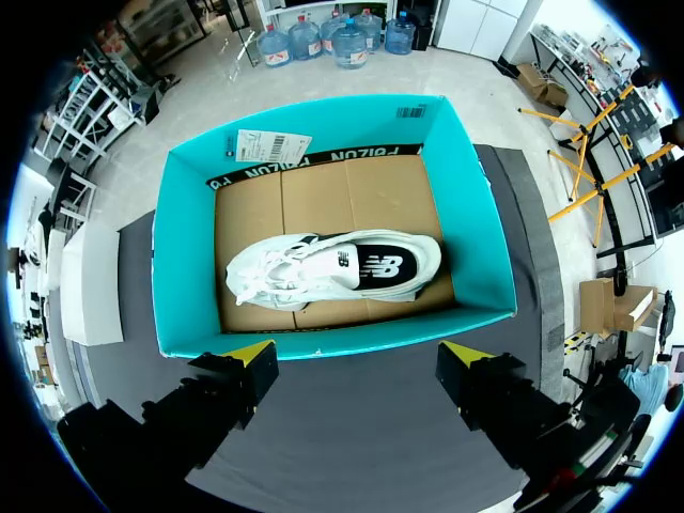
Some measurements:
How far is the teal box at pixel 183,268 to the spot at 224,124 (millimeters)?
208
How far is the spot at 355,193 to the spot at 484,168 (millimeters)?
274
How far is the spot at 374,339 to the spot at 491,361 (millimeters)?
144
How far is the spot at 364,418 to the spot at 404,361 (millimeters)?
121
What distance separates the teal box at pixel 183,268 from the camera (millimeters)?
250
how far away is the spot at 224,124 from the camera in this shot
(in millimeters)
215
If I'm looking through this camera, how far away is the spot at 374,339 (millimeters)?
205
